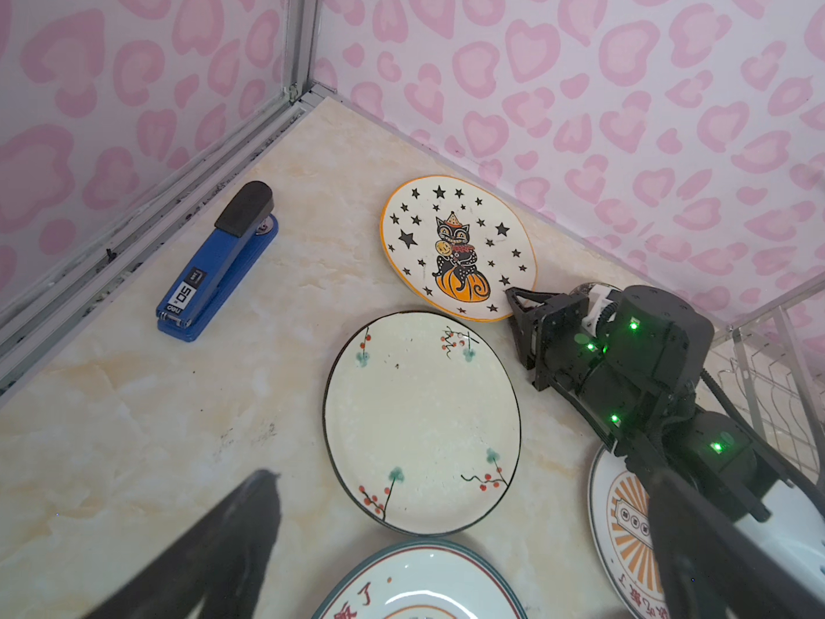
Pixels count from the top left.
Q: Which way — left or right — should the gripper slide to line up with the blue stapler?
A: left
Q: Tell me the move, in the camera's own directions (left/right, up/down, forward/back), that brings the blue stapler near (216,269) to where the star-and-cat plate near (456,243) is. Give it in inches.
A: 8.3 right / 1.3 up / 7.2 forward
Q: If the robot picked up the cream floral plate near (422,414), which horizontal direction would it need to carry it to reach the blue stapler?
A: left
Q: If the robot picked up the star-and-cat plate near (456,243), which way would it have to carry it in the image to reach the cream floral plate near (422,414), down or up?
A: down
